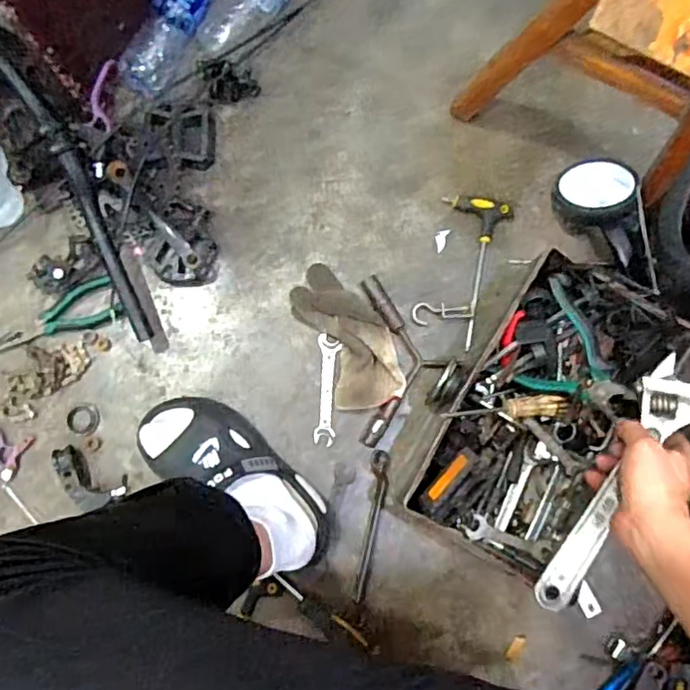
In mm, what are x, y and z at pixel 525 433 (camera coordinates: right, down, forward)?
(228, 111, 720)

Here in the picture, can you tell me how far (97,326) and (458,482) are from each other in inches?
19.75

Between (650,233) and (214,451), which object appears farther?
(650,233)

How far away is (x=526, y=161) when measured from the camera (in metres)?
0.815

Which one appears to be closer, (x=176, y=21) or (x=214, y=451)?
(x=214, y=451)

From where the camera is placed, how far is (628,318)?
0.726 meters

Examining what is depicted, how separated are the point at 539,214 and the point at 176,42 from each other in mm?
558

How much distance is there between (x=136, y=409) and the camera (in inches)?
29.45

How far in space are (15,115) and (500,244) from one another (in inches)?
27.25

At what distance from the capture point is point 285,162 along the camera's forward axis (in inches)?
31.30

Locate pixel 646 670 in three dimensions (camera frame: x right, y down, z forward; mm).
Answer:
(365, 394, 692)

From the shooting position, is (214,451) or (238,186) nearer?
(214,451)

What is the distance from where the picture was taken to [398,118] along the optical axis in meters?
0.807

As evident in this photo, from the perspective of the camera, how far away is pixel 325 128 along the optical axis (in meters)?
0.799

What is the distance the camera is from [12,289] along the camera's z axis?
2.540 ft

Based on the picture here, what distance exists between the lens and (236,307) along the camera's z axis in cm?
77.1

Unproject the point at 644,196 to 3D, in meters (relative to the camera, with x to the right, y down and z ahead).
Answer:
(0.390, -0.193, 0.739)

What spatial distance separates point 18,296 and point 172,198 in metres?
0.248

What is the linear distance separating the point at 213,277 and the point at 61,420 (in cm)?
27.0

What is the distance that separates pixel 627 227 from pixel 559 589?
46.9 centimetres

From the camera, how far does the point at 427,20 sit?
2.703 ft
